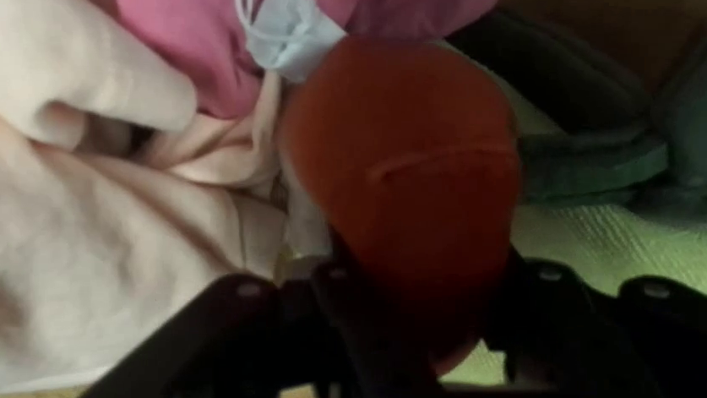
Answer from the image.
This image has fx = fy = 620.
Operator: Is distance camera to pixel x=614, y=224 smaller than 80 mm?
[A] No
[B] Yes
Robot: [A] No
Operator: Is distance camera to pixel x=646, y=52 smaller than 400 mm?
[A] No
[B] Yes
Robot: [B] Yes
Operator: Is distance camera to pixel x=269, y=248 smaller than 100 mm?
[A] Yes
[B] No
Robot: [B] No
Operator: Is distance camera to pixel x=406, y=77 smaller than 200 mm?
[A] Yes
[B] No
Robot: [A] Yes
Operator: Is distance camera to pixel x=447, y=102 smaller than 200 mm?
[A] Yes
[B] No
Robot: [A] Yes
Operator: Is distance camera to pixel x=565, y=152 smaller than 300 mm?
[A] Yes
[B] No
Robot: [A] Yes
Operator: Give me the depth of pixel x=217, y=175.
[A] 155 mm
[B] 241 mm
Robot: [A] 155 mm
Operator: How far are pixel x=447, y=102 and pixel x=646, y=52 from each other?
[A] 119 mm
[B] 84 mm
Robot: [A] 119 mm
